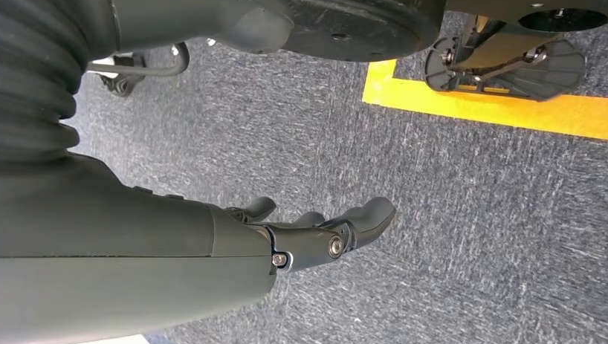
how far apart pixel x=484, y=195 and pixel x=469, y=310
Use millimeters. Format: JSON
Answer:
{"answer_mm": 138}
Guess how far pixel x=566, y=276 is from the lens. Use millimeters. Format: JSON
Answer:
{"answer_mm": 344}
What is the distance between pixel x=252, y=166 and pixel x=566, y=276, measured point to point (millimeters)? Format: JSON
Answer:
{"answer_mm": 450}
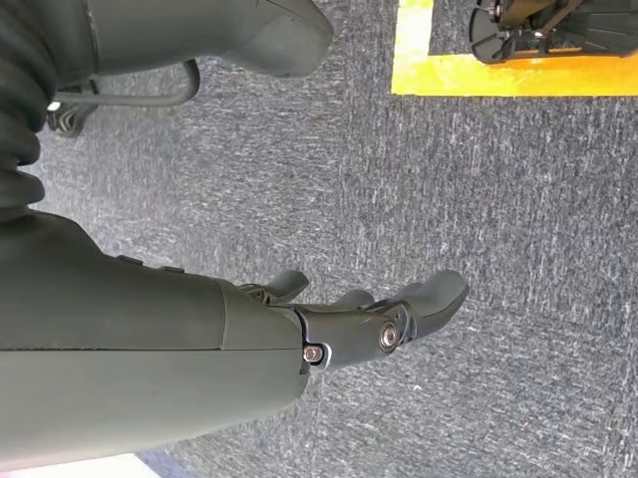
how far apart pixel x=514, y=242 and pixel x=546, y=198
Use millimeters. Format: JSON
Answer:
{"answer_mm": 49}
Guess how far pixel x=514, y=242 is from the lens. Use millimeters. Format: JSON
Answer:
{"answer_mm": 409}
What is the distance between pixel x=524, y=96 and pixel x=627, y=190, measured point to point (millimeters)? Format: JSON
Answer:
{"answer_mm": 122}
